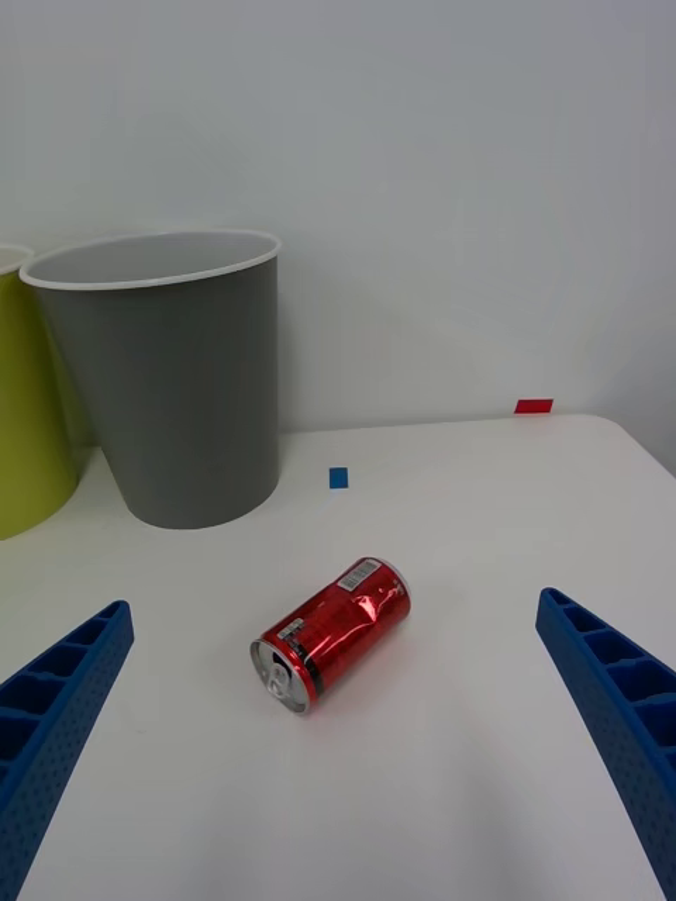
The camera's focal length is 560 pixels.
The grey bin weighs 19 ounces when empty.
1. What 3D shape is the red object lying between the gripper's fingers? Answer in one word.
Cylinder
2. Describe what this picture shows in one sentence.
A dented, opened red drink can lies on its side between two blue gripper fingers, with a grey bin and a yellow-green bin behind it.
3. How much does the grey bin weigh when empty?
19 ounces
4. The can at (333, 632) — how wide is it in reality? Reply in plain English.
It measures about 4.9 cm.
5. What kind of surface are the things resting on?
They are on a smooth white surface, in front of a plain pale wall.
